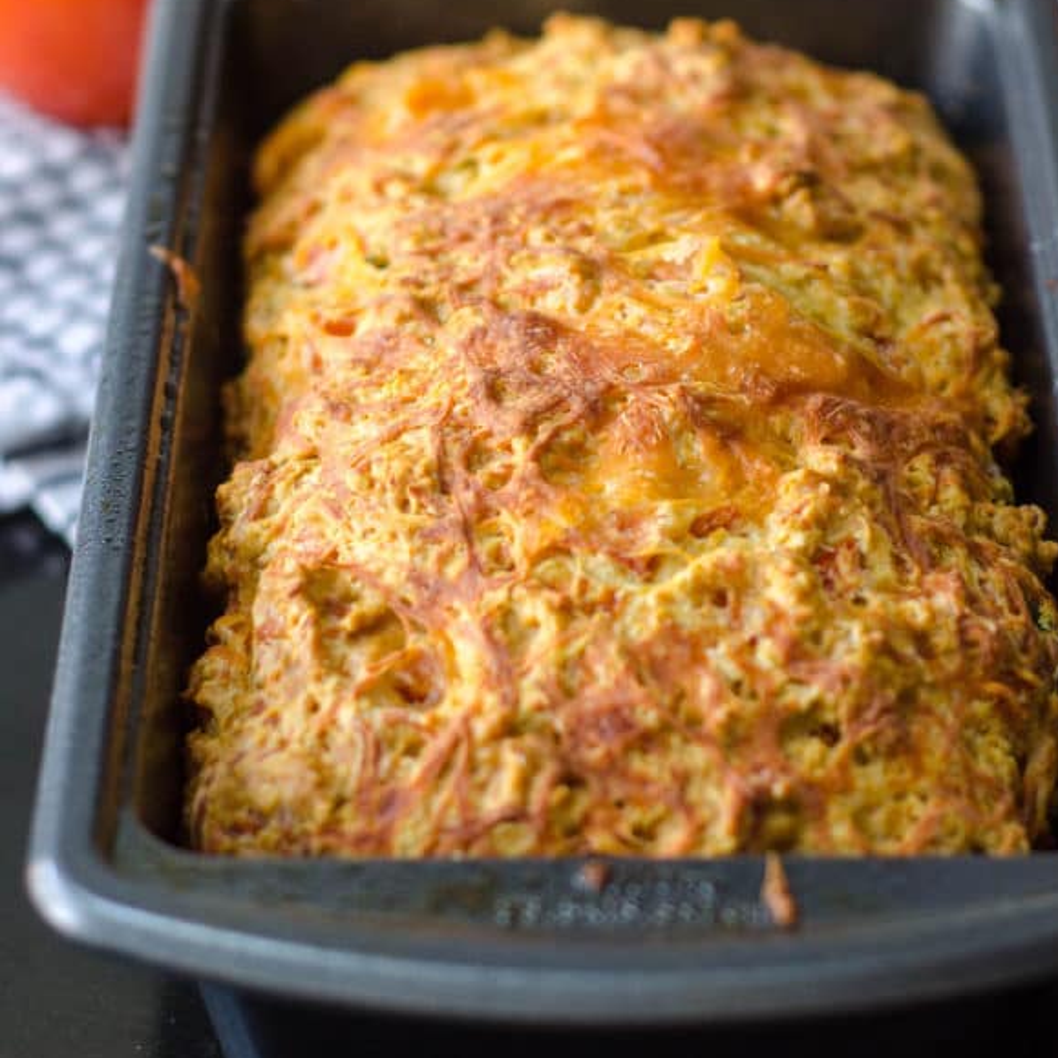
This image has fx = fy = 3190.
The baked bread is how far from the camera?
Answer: 17.6 in
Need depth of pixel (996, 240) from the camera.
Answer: 20.3 in
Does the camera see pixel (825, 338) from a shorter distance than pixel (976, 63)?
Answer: yes
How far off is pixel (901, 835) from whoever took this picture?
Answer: 16.5 in
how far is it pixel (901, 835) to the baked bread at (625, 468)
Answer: 2.6 in
